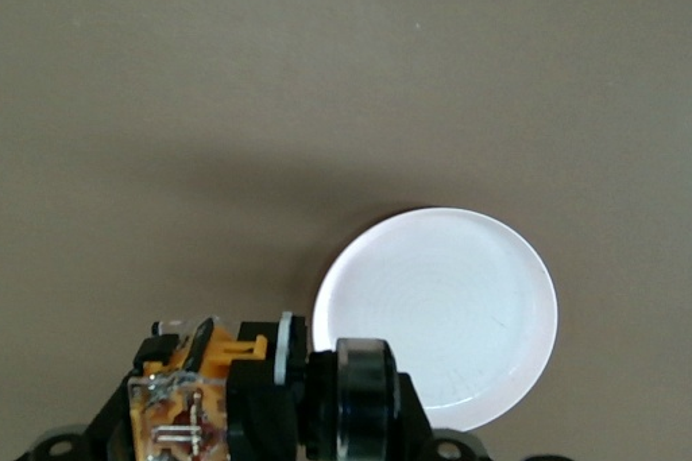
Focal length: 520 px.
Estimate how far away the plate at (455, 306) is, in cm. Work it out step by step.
Actual span ≈ 18.1 cm
Opposite edges: (349, 246), (541, 372)
Span in pixels = √((541 − 349)² + (372 − 246)²) = 230 px
Depth = focal length × actual span / span in pixels = 520 × 18.1 / 230 = 40.9 cm
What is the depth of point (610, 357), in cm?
42.0
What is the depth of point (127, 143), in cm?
38.4
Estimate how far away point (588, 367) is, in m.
0.42
